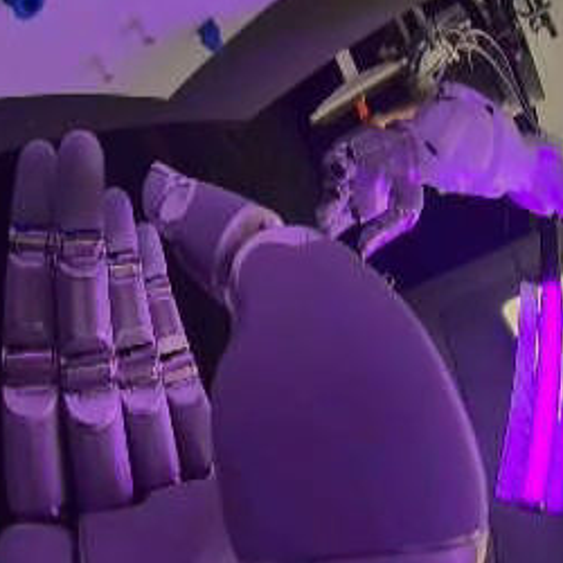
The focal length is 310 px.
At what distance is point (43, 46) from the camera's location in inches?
5.13

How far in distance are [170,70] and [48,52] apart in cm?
15.6

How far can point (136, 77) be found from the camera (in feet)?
0.81

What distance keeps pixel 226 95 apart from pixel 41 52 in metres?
0.39

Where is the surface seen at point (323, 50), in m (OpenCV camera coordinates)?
(0.093, -0.365, 0.543)

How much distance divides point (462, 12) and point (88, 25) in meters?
1.48

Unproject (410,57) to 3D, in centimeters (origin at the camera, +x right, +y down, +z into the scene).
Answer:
(65.3, -86.5, 128.3)

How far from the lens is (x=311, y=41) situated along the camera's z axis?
46.2cm

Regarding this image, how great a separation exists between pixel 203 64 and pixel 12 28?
0.822 feet

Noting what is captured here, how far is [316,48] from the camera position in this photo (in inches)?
20.12

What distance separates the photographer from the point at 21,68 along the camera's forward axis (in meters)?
0.13

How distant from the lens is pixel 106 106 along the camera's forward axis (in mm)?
272

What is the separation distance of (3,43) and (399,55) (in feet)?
5.50

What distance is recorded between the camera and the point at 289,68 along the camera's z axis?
0.55m

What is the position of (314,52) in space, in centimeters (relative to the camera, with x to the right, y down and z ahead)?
(7.4, -35.7, 53.6)

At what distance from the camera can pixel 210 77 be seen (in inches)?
14.93

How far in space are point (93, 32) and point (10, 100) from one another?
0.08 meters

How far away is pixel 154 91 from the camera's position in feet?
0.97
